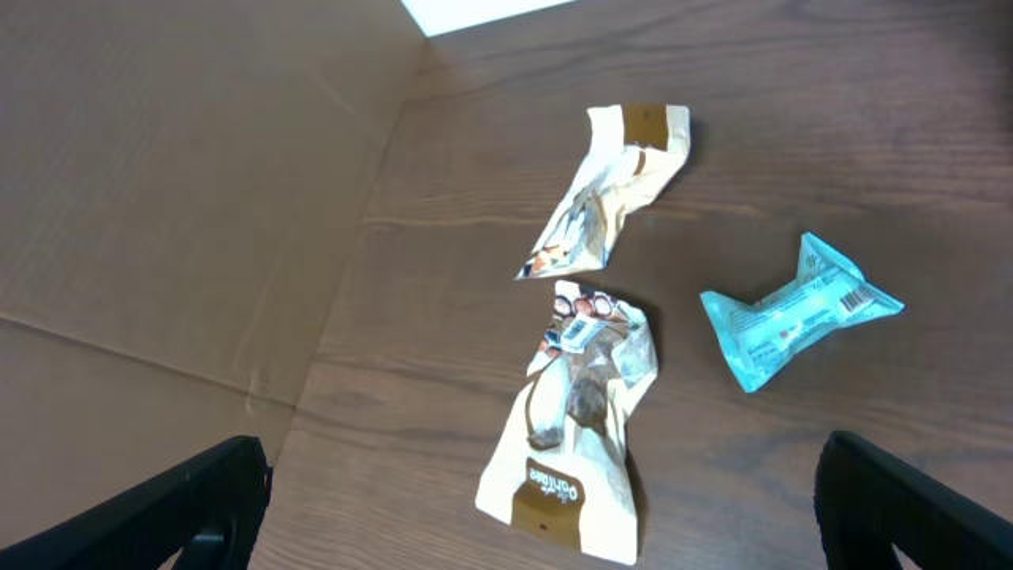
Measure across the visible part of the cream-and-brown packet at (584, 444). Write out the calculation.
Physical span ≈ 20.1 cm
Endpoints: (551, 538), (634, 308)
Apparent span = √((634 − 551)² + (538 − 308)²) = 245 px
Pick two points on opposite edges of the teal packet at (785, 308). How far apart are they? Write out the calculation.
Physical span ≈ 11.3 cm
Endpoints: (721, 344), (858, 269)
Apparent span = √((858 − 721)² + (344 − 269)²) = 156 px
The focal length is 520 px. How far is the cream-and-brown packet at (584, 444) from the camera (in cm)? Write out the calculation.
Distance = focal length × physical span / apparent span = 520 × 20.1 / 245 = 42.7 cm
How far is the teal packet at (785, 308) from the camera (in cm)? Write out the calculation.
Distance = focal length × physical span / apparent span = 520 × 11.3 / 156 = 37.7 cm
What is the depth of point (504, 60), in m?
0.716
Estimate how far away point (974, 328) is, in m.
0.363
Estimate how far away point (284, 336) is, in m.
0.611
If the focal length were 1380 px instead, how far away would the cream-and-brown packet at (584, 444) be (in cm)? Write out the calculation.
Distance = focal length × physical span / apparent span = 1380 × 20.1 / 245 = 113.2 cm
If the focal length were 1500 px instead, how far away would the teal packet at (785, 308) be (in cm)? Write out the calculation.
Distance = focal length × physical span / apparent span = 1500 × 11.3 / 156 = 108.7 cm
